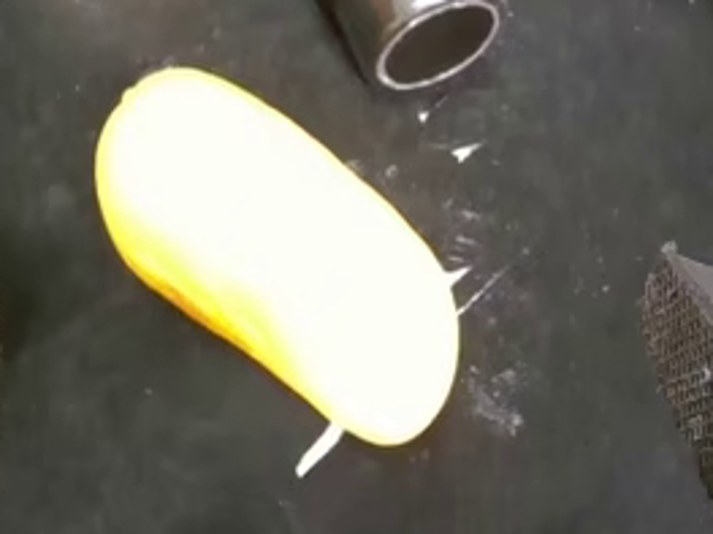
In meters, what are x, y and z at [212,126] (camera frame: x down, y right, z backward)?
(-0.036, -0.038, -0.227)

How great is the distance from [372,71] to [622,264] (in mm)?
113

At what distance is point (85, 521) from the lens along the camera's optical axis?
22.5cm

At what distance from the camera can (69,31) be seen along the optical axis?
26.5 centimetres

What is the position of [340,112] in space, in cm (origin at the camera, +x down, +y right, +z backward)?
(-5.1, -0.6, -29.5)

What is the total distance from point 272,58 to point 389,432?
5.10 inches

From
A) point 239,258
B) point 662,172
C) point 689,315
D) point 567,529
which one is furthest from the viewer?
point 662,172

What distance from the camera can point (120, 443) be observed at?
0.23 meters

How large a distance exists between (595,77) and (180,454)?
0.21 metres

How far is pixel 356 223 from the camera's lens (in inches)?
9.15

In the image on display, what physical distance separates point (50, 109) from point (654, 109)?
0.733 ft

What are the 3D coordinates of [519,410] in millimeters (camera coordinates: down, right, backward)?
(46, 51, -287)

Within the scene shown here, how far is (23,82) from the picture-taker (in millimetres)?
254

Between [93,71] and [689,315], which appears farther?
[93,71]

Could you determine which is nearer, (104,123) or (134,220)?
(134,220)

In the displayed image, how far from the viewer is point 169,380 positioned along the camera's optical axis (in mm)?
246

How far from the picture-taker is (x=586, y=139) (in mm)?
333

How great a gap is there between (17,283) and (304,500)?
0.338 feet

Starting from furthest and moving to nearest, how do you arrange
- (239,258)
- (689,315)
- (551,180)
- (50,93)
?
1. (551,180)
2. (50,93)
3. (239,258)
4. (689,315)

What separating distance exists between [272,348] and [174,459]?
0.146 feet

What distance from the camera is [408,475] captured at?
0.27 metres

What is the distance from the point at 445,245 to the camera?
0.30 m
